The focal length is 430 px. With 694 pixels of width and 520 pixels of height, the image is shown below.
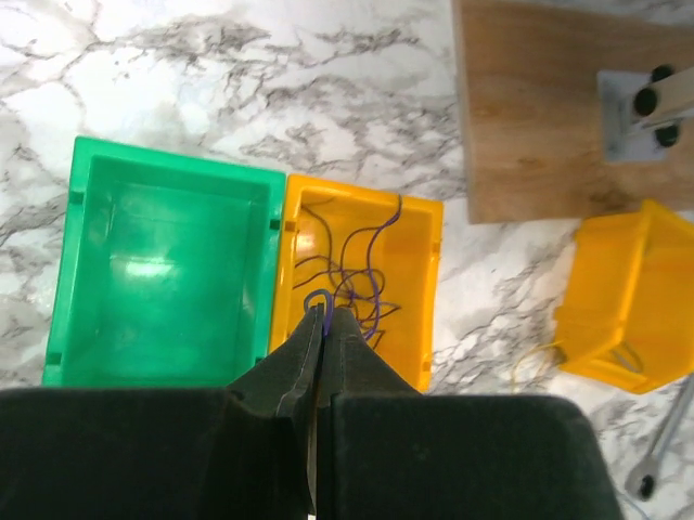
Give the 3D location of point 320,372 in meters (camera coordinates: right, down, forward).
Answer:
(-0.006, 0.023, 0.093)

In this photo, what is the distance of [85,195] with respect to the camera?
0.768ft

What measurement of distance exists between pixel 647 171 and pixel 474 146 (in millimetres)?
242

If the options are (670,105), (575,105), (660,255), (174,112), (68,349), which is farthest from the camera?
(660,255)

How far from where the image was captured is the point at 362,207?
1.039ft

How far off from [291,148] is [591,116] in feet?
1.095

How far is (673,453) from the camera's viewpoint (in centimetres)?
52.6

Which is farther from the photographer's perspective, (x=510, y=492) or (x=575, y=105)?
(x=575, y=105)

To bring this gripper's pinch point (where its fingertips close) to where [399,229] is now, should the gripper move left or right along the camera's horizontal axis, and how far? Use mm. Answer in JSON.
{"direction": "right", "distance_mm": 48}

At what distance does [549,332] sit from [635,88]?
0.297 meters

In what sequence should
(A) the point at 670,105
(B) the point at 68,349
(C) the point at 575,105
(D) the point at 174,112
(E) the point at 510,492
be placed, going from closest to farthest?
(E) the point at 510,492, (B) the point at 68,349, (D) the point at 174,112, (A) the point at 670,105, (C) the point at 575,105

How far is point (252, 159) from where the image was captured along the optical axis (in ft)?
1.133

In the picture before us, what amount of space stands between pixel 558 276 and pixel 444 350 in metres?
0.161

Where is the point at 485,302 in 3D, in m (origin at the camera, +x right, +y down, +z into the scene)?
(0.136, 0.038, 0.426)

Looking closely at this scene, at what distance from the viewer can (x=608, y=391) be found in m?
0.487

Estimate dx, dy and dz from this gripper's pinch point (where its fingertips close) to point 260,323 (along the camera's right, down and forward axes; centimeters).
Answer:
(-5.0, 1.8, 12.1)

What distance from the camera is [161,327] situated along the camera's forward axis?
1.044 feet

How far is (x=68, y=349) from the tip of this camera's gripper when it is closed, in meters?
0.176

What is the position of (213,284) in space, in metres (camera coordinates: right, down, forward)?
(-0.107, 0.015, 0.332)

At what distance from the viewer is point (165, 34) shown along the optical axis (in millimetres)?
323

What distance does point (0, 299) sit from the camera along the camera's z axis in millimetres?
287

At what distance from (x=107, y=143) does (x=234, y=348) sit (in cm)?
17.4

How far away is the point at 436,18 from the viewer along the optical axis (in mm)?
405

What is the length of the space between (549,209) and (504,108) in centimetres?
11.4

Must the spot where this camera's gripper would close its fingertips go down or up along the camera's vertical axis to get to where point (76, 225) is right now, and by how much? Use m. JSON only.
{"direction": "up", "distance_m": 0.041}

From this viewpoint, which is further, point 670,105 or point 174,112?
point 670,105

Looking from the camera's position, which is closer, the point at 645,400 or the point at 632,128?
the point at 632,128
